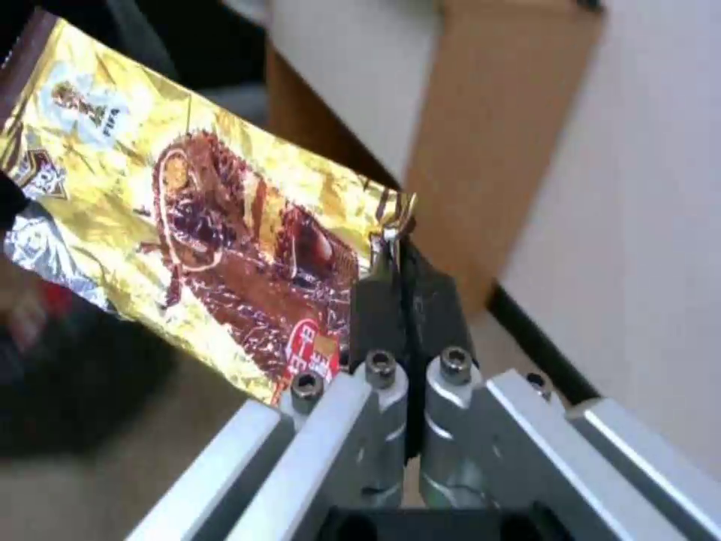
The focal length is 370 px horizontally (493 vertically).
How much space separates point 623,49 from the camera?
48.2 cm

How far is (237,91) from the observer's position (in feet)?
2.29

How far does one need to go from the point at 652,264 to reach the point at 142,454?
0.71 meters

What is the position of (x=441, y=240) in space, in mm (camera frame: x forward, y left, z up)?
(516, -113, 33)

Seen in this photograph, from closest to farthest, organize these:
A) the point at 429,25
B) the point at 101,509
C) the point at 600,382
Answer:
the point at 429,25 → the point at 101,509 → the point at 600,382

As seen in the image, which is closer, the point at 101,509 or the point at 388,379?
the point at 388,379

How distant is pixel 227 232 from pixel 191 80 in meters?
0.61

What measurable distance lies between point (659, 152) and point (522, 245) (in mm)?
235

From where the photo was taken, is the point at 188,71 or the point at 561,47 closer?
the point at 561,47

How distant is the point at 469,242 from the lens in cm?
56.4

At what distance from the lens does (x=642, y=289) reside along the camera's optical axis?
0.53 m

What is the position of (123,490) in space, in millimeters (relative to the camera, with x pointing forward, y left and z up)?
(440, 286, -198)

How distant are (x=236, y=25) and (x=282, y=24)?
137 millimetres

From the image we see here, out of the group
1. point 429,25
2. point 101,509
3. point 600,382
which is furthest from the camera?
point 600,382

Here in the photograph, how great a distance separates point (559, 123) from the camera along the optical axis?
1.810 ft

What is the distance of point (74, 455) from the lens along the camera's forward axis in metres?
0.45

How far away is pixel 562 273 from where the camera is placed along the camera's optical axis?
62.5 cm

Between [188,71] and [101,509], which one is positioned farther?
[188,71]

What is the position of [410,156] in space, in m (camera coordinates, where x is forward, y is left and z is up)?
(0.409, -0.056, 0.096)

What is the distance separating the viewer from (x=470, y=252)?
585 millimetres

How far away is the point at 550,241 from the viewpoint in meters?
0.63

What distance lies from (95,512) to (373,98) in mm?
484

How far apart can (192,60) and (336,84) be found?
1.016 ft
